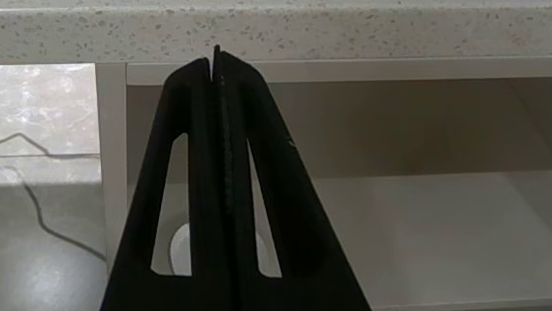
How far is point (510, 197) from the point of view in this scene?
2.572ft

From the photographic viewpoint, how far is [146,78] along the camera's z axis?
1.177ft

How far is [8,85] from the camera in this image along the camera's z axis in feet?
4.31

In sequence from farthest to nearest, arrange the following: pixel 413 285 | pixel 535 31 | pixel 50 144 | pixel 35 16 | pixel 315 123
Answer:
pixel 50 144
pixel 315 123
pixel 413 285
pixel 535 31
pixel 35 16

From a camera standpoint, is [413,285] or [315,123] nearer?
[413,285]

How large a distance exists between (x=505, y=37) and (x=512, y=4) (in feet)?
0.08

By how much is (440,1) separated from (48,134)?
1056mm

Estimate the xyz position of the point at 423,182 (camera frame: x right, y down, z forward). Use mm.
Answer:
(167, 29, 775)

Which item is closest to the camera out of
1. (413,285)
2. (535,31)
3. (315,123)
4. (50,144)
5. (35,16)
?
(35,16)

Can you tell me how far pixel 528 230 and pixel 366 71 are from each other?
449 mm

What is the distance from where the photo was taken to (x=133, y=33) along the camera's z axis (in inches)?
12.95

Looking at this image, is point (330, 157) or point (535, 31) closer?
point (535, 31)

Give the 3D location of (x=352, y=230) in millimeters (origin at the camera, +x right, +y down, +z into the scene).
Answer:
(79, 80, 716)

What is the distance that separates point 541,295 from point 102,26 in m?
0.58

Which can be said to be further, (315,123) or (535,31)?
(315,123)

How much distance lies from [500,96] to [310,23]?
0.61 m

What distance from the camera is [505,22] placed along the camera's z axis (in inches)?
15.21

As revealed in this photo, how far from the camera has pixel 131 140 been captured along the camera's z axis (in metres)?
0.42

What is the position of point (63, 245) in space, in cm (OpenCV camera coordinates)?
(-39.0, 16.6, 111.6)

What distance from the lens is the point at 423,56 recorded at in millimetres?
393

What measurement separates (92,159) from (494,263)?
2.601 ft

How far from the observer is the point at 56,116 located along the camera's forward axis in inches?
50.76

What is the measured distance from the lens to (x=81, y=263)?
3.615 feet
